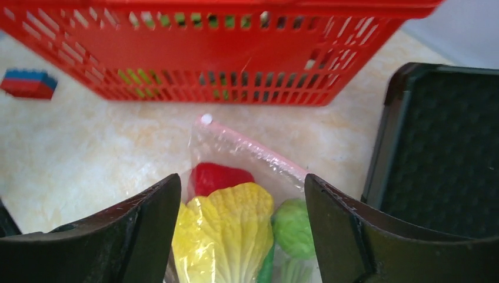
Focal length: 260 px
Along the approach axis only, how far from the fingertips to the green round fruit? Roughly is fine. It's 3 cm.
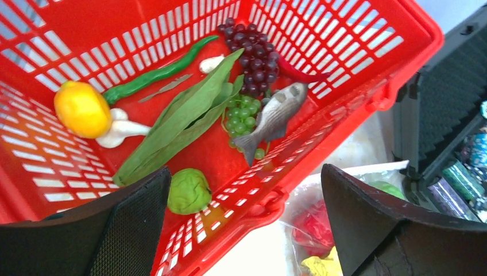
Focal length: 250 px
Along the approach axis only, how far from the fingertips to the green round fruit at (190, 192)? Roughly is fine. It's 9 cm.
